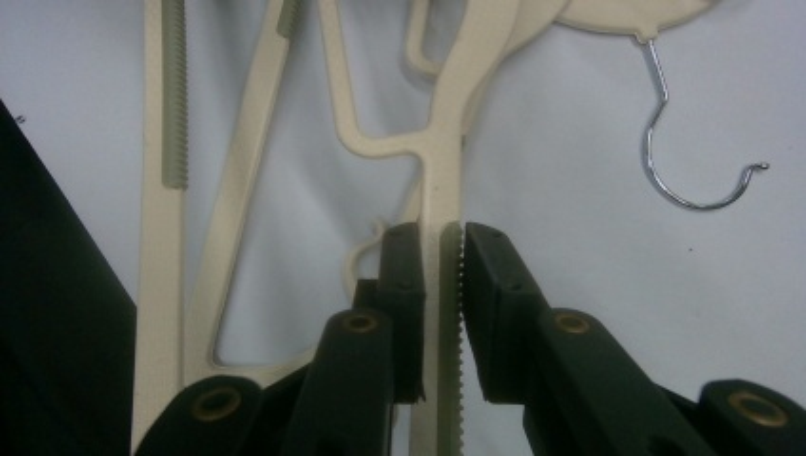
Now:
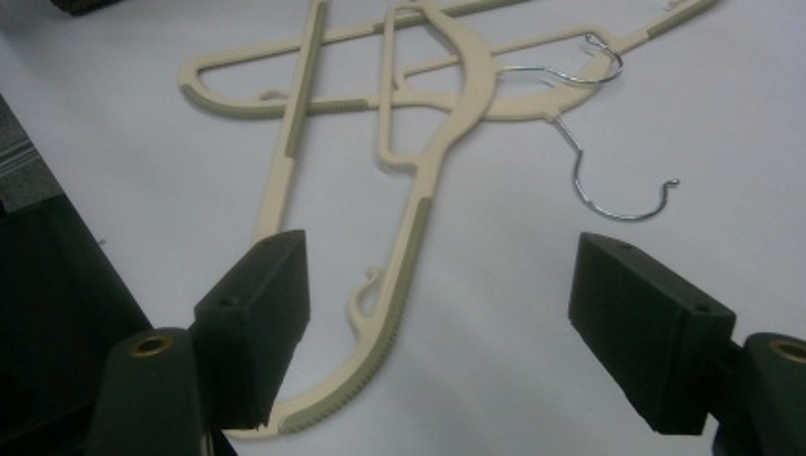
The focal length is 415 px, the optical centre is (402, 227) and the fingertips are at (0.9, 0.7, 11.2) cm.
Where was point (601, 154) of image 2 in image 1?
[689, 108]
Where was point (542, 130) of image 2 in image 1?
[628, 53]
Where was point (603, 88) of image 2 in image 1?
[724, 1]
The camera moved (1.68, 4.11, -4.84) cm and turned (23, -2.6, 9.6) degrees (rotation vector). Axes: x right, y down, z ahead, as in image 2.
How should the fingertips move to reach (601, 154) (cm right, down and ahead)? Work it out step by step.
Match in image 1: (689, 108)
Lens distortion: small
With the camera's turn undone = (689, 108) rotated by (-23, 2.6, -9.6) degrees = (691, 230)
Parallax in x = 691 − 601 = 90 px
Pixels from centre = 691 − 402 = 289 px
Depth = (focal length × move right − pixels from centre × move ahead) / parallax = (415 × 1.68 − 289 × (-4.84)) / 90 = (697.2 − (-1398.76)) / 90 = 2095.96 / 90 = 23.3 cm
Right of the camera = (x − centre x) × depth / focal length = (601 − 402) × 23.3 / 415 = 11.2 cm
Down from the camera = (y − centre y) × depth / focal length = (154 − 227) × 23.3 / 415 = -4.1 cm
From the fingertips = (right, down, depth) − fingertips = (11.2, -4.1, 23.3) − (0.9, 0.7, 11.2) = (10.3, -4.8, 12.1) cm
Between the fingers? no
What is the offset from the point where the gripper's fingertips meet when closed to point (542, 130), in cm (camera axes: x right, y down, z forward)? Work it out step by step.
Match in image 1: (628, 53)
Lens distortion: small
With the camera's turn undone = (628, 53) rotated by (-23, 2.6, -9.6) degrees = (613, 193)
Parallax in x = 613 − 542 = 71 px
Pixels from centre = 613 − 402 = 211 px
Depth = (focal length × move right − pixels from centre × move ahead) / parallax = (415 × 1.68 − 211 × (-4.84)) / 71 = (697.2 − (-1021.24)) / 71 = 1718.44 / 71 = 24.2 cm
Right of the camera = (x − centre x) × depth / focal length = (542 − 402) × 24.2 / 415 = 8.2 cm
Down from the camera = (y − centre y) × depth / focal length = (130 − 227) × 24.2 / 415 = -5.7 cm
From the fingertips = (right, down, depth) − fingertips = (8.2, -5.7, 24.2) − (0.9, 0.7, 11.2) = (7.3, -6.4, 13.0) cm
Between the fingers? no
